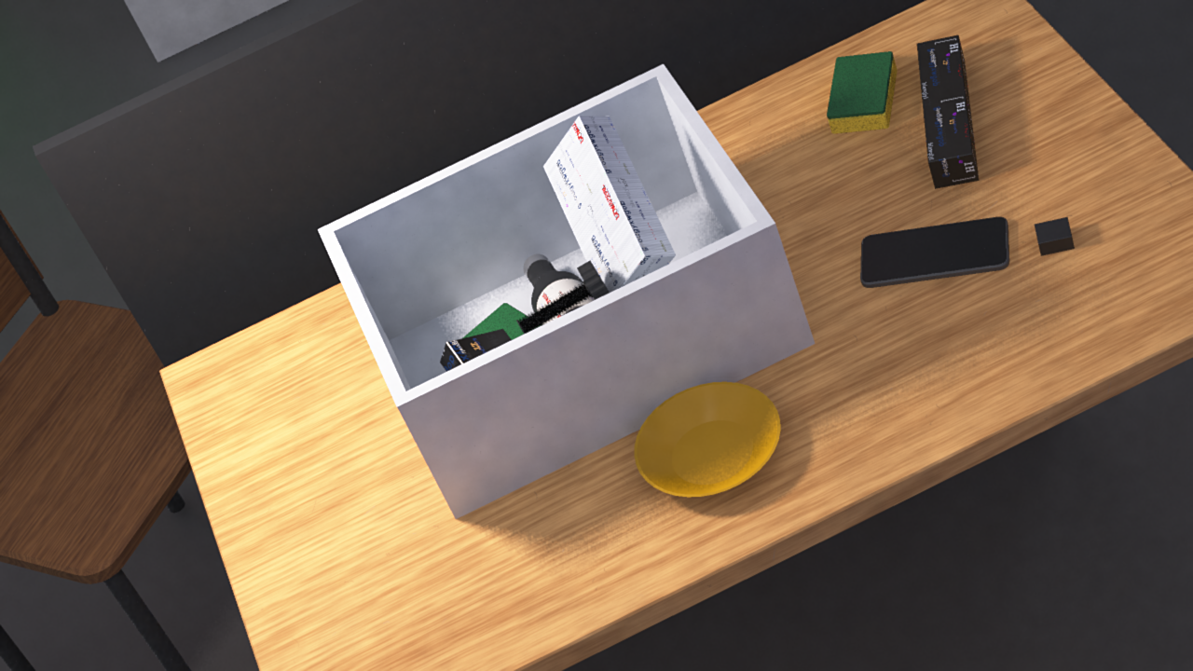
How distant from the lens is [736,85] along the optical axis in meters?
2.82

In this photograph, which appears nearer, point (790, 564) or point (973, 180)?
point (973, 180)

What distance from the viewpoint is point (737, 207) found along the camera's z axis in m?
2.33

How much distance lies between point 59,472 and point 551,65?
0.98 meters

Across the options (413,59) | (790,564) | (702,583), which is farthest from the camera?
(790,564)

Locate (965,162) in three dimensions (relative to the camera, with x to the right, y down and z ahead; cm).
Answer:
(38.2, -17.9, 243.3)

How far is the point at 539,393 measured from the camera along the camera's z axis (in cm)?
227.0

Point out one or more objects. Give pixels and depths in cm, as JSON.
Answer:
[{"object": "box", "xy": [947, 112], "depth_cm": 247.9}, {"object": "bolt", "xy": [569, 300], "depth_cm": 232.0}]

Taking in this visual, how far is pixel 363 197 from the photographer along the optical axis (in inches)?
107.56

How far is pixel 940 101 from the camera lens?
2.50 meters

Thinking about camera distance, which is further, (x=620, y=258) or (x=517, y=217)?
(x=517, y=217)

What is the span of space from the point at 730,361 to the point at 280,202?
641 mm

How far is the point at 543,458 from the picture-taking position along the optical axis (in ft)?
7.63

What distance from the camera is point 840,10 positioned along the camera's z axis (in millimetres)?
2808

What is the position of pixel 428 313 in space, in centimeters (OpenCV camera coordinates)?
(-18.2, -2.4, 253.8)

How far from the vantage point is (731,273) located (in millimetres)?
2261

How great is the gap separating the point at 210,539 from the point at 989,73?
1.65 m

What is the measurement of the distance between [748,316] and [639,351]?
11.5 cm
